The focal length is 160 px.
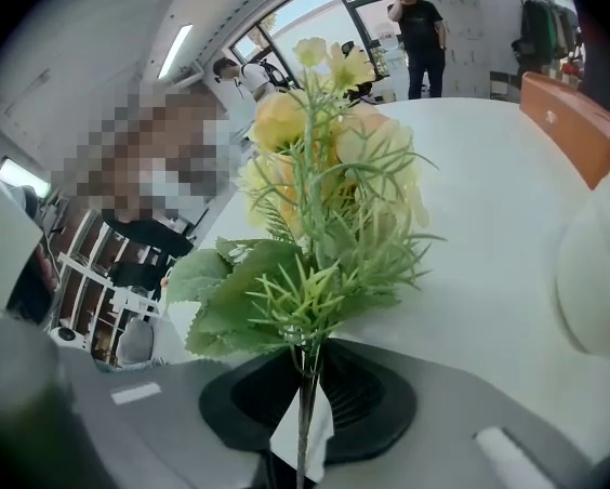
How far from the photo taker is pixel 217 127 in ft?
4.65

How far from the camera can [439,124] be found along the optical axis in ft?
0.62

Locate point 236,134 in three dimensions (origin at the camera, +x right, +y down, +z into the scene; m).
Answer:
(-0.748, -1.202, 1.548)

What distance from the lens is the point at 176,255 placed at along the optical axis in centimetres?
165.7

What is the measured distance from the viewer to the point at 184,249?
1.65 metres

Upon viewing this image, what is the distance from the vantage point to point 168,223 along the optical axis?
2.49m

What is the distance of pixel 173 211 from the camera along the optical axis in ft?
8.65

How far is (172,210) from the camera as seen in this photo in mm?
2612

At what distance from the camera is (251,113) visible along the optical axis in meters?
1.44

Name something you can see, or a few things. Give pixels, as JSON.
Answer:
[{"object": "flowers", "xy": [317, 190]}]
